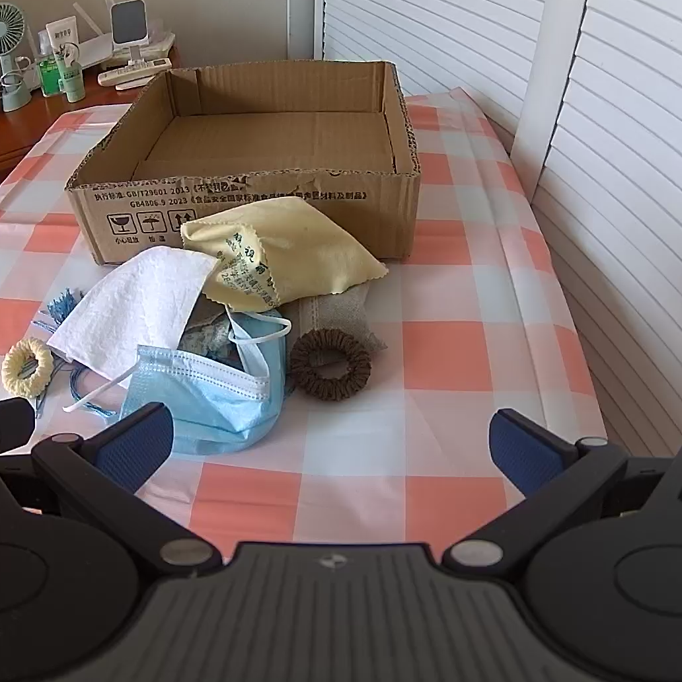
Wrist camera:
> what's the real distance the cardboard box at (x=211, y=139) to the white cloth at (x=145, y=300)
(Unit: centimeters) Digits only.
24.8
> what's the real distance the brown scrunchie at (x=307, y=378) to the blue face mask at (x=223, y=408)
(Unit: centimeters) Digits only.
5.2
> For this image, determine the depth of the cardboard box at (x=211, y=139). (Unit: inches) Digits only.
19.1
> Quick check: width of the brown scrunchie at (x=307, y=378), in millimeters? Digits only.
47
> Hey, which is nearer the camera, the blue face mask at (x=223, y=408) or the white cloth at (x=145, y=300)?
blue face mask
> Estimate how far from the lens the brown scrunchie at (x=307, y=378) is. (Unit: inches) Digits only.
11.1
